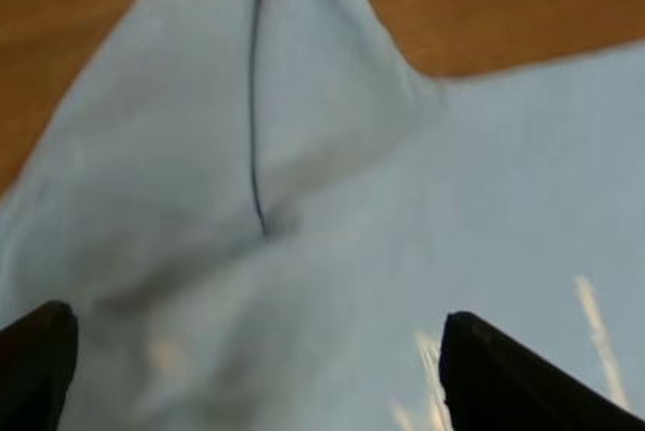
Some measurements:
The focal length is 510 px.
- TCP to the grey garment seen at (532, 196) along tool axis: 142 mm
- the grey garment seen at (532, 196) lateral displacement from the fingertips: right: 133 mm
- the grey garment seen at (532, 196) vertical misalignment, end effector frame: down: 56 mm
